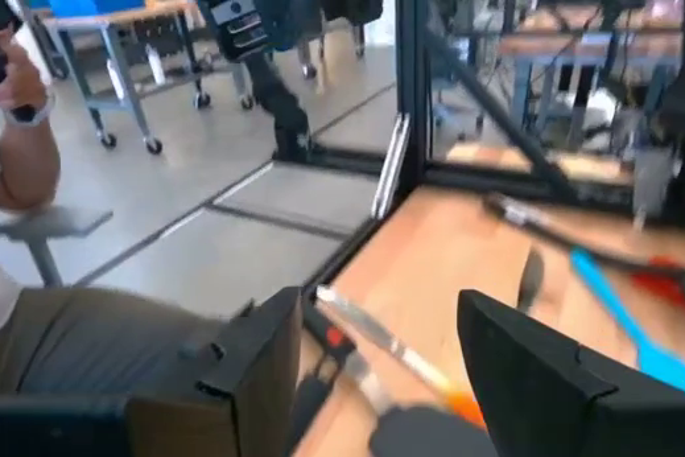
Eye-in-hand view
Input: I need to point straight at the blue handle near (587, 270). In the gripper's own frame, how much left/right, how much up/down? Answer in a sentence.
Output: It's 9.8 in to the right and 5.5 in down.
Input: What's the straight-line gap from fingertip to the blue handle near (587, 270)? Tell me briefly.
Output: roughly 16.8 in
